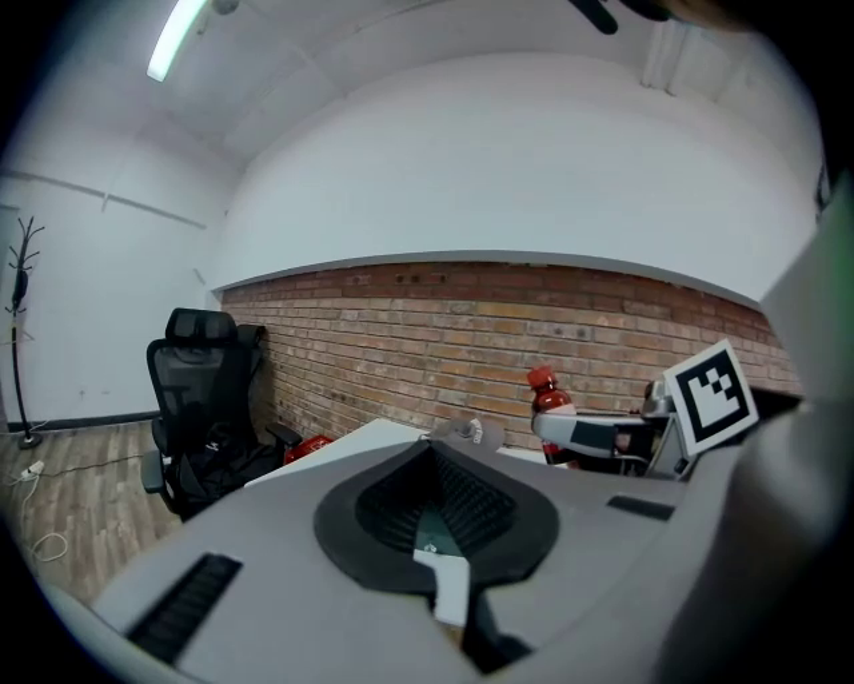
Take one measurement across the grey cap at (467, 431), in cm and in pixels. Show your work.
Physical span: about 24.5 cm
Endpoints: (435, 427), (504, 437)
Span in the image = sqrt((504 - 435)^2 + (437 - 427)^2) = 70 px
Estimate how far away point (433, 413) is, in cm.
79.2
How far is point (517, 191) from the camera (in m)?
0.562
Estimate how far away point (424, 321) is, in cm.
81.6
